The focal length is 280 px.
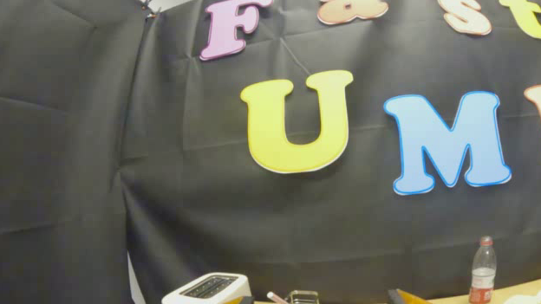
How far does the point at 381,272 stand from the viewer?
0.678 metres

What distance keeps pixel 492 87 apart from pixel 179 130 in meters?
1.071

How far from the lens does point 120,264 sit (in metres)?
0.811

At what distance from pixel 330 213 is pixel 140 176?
706 millimetres

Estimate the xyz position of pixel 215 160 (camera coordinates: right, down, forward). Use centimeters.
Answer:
(-18.0, 2.9, 88.7)

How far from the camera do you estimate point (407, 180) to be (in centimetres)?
70.5

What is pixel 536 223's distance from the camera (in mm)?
523

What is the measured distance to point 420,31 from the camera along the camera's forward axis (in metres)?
0.751

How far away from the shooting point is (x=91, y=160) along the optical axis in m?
0.848

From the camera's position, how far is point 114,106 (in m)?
0.976

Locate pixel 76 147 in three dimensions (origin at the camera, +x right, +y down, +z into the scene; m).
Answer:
(-0.693, -0.039, 0.808)

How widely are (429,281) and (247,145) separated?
730mm

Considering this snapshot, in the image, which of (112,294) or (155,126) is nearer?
(112,294)

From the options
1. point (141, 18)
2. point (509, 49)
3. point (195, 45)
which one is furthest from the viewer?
point (141, 18)

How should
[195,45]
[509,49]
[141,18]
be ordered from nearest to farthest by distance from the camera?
[509,49], [195,45], [141,18]

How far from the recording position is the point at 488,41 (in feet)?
2.181

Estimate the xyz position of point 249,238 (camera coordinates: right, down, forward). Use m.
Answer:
(-0.072, 0.301, 0.818)

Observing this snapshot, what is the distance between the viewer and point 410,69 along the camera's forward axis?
2.457ft

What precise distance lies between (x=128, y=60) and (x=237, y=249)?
1013mm

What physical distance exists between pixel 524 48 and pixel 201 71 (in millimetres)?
1205

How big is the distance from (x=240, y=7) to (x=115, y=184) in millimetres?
932

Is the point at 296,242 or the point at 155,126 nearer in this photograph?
the point at 296,242
